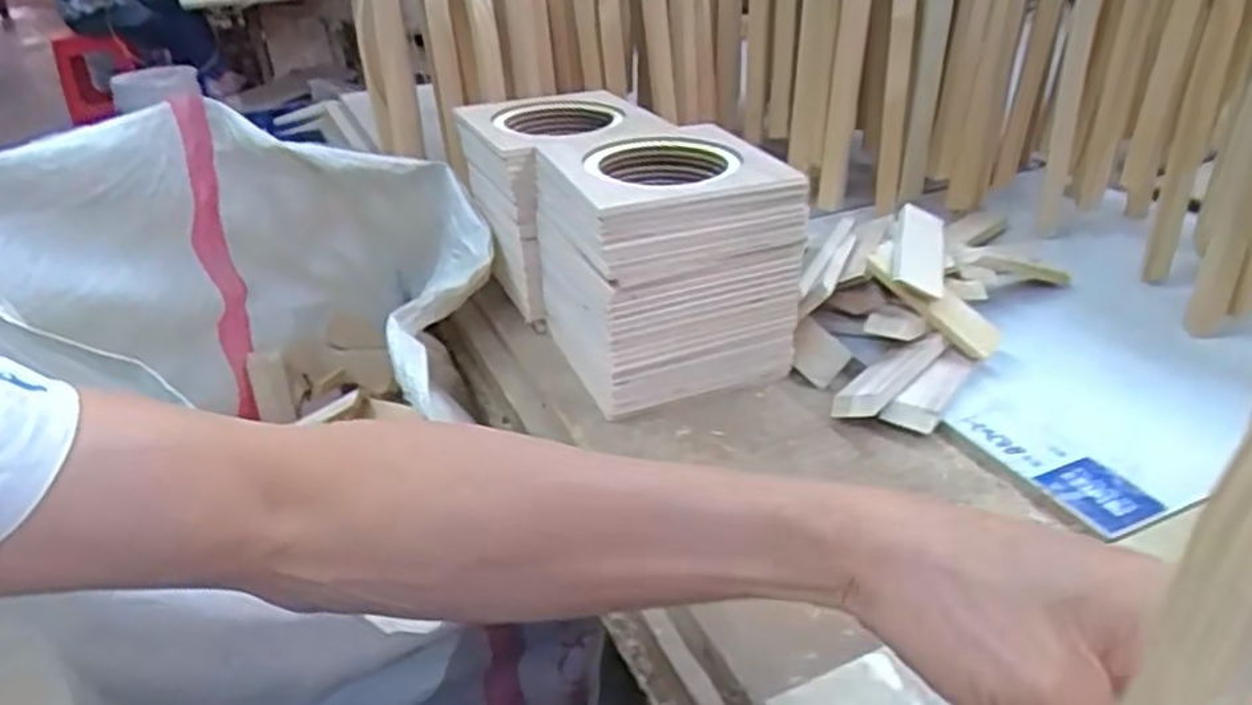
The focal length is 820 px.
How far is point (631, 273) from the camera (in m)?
0.501
